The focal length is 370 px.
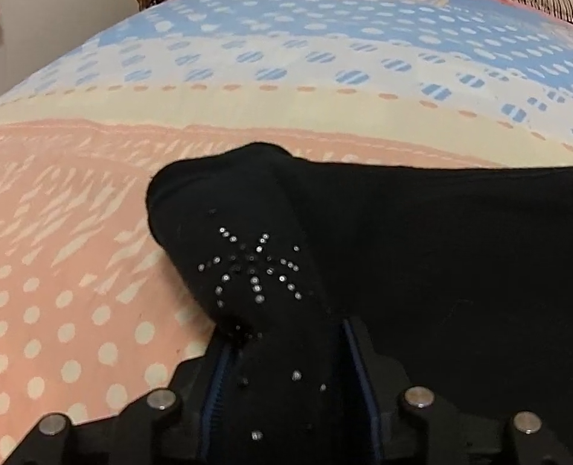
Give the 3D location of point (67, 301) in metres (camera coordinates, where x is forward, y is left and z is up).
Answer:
(0.146, 0.100, -0.031)

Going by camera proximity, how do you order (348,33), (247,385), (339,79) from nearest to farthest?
(247,385) → (339,79) → (348,33)

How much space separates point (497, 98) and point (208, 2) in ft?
1.959

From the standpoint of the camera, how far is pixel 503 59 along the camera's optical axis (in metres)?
0.384

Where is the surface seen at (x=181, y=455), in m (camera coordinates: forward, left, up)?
(0.063, 0.021, -0.045)

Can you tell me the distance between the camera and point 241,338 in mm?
104

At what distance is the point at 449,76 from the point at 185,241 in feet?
1.019

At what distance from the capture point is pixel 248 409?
81mm

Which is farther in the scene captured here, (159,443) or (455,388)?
(455,388)

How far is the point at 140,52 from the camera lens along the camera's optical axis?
40.0cm

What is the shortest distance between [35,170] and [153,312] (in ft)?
0.550

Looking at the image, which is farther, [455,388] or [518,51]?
[518,51]

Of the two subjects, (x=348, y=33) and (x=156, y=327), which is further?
(x=348, y=33)

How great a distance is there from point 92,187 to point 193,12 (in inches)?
19.58

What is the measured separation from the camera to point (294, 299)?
0.356 ft

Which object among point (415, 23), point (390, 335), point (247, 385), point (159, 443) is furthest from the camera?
point (415, 23)

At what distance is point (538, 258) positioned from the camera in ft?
0.437

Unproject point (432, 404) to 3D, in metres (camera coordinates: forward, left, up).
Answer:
(0.070, -0.032, -0.038)

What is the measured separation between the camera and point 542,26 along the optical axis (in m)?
0.640

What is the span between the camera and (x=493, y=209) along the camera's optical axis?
0.148m

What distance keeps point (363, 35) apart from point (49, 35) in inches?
53.32

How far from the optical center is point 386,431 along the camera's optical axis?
0.222ft

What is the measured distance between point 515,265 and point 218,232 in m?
0.119
